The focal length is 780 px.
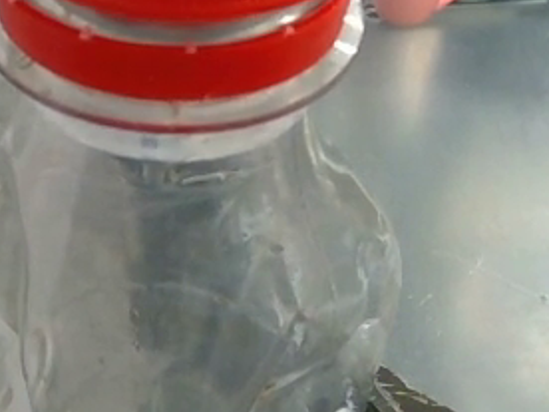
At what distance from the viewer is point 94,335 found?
0.076 meters

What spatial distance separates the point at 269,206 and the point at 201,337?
0.014m

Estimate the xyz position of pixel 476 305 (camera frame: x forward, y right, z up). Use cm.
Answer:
(58.6, 14.4, -7.3)

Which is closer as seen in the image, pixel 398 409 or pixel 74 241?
pixel 74 241

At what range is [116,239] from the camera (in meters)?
0.072

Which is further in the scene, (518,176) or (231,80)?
(518,176)

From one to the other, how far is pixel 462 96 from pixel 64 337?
740 mm

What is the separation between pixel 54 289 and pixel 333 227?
2.9 cm

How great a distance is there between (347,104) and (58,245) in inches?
27.27

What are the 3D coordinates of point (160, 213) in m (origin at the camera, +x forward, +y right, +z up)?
(0.070, -0.010, -0.001)

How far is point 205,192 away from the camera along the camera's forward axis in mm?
70

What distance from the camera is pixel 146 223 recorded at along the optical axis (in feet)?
0.231

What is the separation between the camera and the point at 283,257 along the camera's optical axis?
77 mm

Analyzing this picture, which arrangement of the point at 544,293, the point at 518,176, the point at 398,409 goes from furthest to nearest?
the point at 518,176 → the point at 544,293 → the point at 398,409

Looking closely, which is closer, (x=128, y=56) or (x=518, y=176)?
(x=128, y=56)

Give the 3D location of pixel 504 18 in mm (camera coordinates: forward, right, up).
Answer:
(901, 247, 203)

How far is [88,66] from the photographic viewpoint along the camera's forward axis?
0.061 m

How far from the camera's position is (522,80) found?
2.662ft

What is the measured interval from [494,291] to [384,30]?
0.366m

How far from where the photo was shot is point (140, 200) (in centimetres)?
6.9

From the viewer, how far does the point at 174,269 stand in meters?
0.072

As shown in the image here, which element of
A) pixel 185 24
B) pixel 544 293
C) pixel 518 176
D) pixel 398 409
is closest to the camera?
pixel 185 24

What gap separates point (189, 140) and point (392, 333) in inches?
20.06
